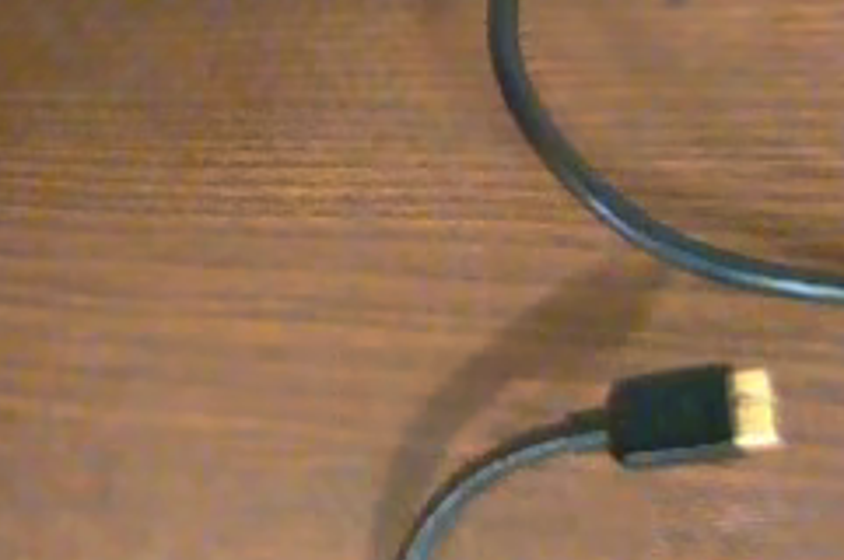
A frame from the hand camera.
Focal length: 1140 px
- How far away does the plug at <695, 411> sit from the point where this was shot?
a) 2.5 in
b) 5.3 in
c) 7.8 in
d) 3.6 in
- c
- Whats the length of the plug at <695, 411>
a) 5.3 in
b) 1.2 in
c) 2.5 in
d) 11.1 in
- b
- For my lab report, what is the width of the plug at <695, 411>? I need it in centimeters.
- 1.6 cm.
